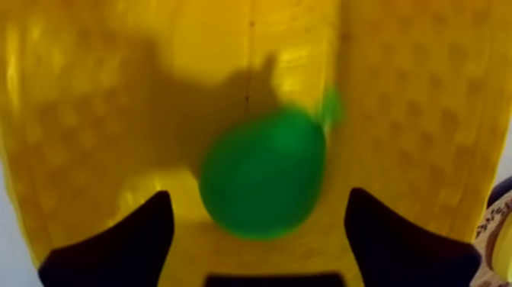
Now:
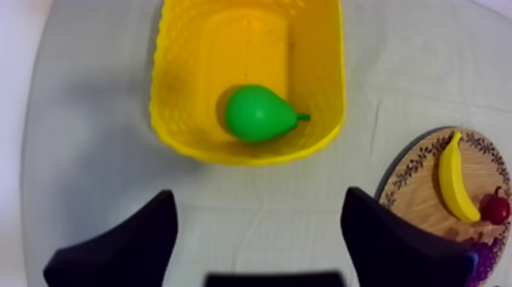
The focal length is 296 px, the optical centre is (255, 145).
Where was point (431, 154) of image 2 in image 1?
[499, 212]
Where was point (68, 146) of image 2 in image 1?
out of view
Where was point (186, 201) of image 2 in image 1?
out of view
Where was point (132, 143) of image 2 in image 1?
hidden
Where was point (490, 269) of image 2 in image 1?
out of view
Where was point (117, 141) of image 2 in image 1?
hidden
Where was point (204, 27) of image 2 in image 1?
out of view
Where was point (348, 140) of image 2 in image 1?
hidden
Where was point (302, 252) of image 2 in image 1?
out of view
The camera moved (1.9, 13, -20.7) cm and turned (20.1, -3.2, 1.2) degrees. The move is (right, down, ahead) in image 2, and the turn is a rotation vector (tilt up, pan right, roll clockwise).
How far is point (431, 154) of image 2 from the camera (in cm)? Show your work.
In image 1: (499, 212)
Lens distortion: too large to triangulate
Depth by eye ≈ 39.1 cm
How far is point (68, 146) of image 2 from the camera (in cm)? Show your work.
In image 1: out of view, so can't triangulate
Depth by eye ≈ 37.0 cm
